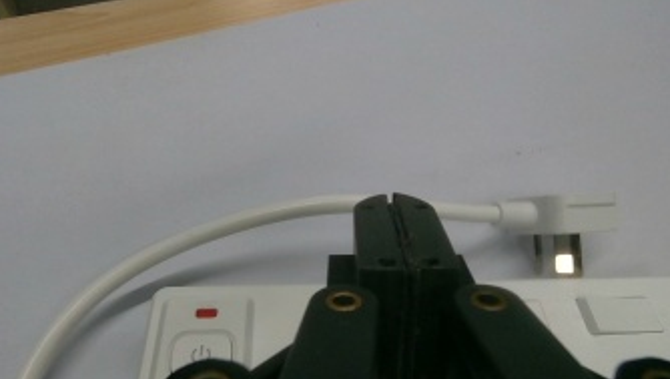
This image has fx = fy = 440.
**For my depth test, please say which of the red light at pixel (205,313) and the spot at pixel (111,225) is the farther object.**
the spot at pixel (111,225)

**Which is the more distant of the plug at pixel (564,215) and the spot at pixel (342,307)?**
the plug at pixel (564,215)

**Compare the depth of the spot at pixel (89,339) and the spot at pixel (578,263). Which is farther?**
the spot at pixel (578,263)

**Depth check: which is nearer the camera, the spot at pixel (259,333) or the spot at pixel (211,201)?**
the spot at pixel (259,333)

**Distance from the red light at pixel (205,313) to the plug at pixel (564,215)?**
approx. 140 millimeters

